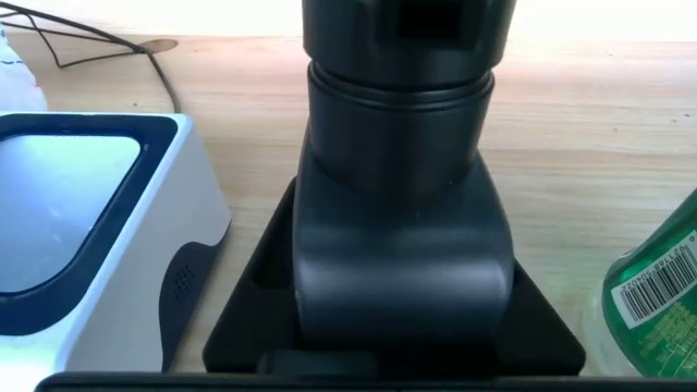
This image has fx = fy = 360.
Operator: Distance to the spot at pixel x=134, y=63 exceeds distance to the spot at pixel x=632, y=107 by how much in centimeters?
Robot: Approx. 10.4 cm.
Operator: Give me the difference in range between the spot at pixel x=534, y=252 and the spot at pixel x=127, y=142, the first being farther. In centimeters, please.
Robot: Approx. 3.6 cm.
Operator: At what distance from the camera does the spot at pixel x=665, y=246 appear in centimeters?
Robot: Approx. 11.6 cm.
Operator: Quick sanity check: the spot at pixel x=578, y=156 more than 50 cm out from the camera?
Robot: No.
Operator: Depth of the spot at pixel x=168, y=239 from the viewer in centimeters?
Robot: Approx. 12.9 cm.
